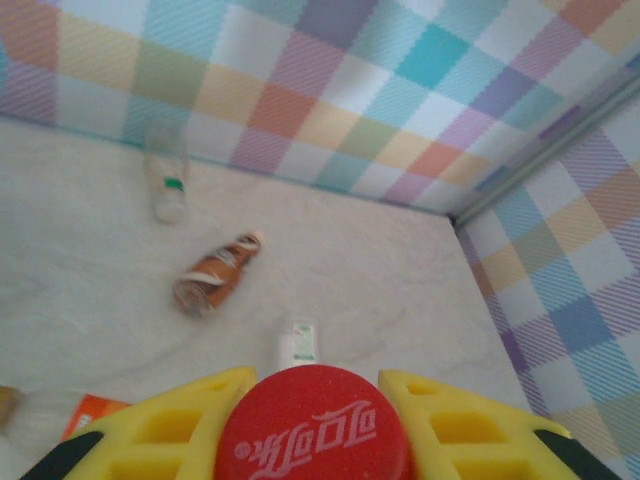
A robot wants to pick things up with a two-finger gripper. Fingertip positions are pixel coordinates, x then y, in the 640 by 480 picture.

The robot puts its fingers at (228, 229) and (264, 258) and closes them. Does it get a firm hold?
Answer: No

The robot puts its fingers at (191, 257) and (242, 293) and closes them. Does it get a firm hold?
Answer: Yes

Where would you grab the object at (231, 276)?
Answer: [[209, 247], [248, 281]]

